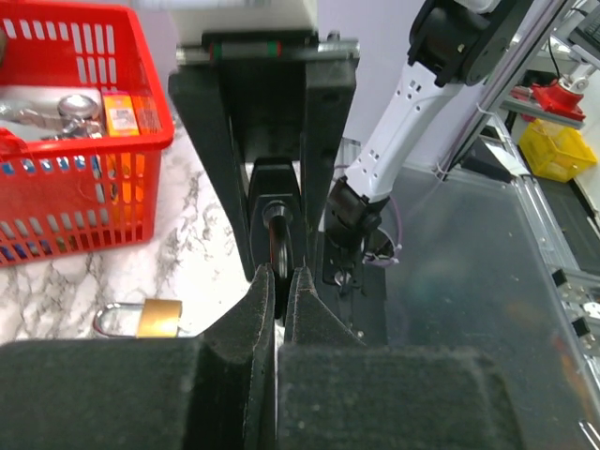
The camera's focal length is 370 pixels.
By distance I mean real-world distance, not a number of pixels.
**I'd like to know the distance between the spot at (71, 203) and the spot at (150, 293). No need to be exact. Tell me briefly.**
About 16 cm, straight-line.

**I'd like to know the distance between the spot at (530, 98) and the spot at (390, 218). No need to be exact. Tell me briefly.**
About 93 cm, straight-line.

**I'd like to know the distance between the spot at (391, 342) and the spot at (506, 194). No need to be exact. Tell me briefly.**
About 56 cm, straight-line.

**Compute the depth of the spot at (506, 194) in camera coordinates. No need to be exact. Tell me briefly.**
Roughly 91 cm.

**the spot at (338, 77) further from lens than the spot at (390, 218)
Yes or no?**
no

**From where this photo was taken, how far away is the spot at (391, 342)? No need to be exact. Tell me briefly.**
About 58 cm.

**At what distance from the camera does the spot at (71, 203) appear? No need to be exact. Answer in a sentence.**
I'd estimate 45 cm.

